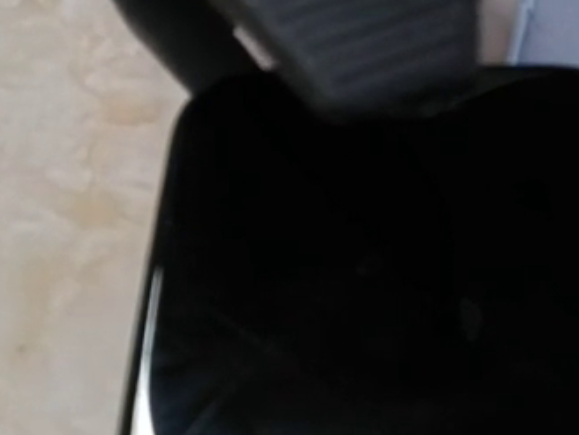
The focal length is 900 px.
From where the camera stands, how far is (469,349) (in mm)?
113

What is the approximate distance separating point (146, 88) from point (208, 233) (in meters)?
0.134

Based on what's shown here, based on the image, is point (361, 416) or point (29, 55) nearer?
point (361, 416)

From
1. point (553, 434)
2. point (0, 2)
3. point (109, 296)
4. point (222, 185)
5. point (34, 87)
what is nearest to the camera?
point (553, 434)

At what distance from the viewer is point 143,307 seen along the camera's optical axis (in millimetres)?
120

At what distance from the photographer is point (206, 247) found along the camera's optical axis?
12.3 cm

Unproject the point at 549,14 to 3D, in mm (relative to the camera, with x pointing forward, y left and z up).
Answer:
(289, -86, 68)

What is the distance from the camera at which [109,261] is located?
0.681ft

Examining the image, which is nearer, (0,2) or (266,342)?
(266,342)

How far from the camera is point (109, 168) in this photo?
0.228m

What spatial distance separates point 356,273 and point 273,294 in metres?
0.012

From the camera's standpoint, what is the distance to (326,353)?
0.375 ft

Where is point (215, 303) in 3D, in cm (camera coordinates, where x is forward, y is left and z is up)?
(11.9, 1.0, -1.1)

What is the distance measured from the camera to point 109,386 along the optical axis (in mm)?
185

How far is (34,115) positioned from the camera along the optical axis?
24.0 centimetres

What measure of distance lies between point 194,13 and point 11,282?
0.271ft

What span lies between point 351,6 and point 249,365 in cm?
5.2

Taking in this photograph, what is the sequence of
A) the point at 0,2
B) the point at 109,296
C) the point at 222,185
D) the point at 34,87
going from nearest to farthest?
the point at 222,185, the point at 109,296, the point at 34,87, the point at 0,2

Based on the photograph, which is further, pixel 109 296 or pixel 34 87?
pixel 34 87

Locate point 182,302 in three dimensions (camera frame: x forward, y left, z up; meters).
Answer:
(0.119, 0.014, -0.011)

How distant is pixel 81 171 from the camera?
0.227m

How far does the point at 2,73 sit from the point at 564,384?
0.195 meters

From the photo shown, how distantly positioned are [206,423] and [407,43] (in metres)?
0.055
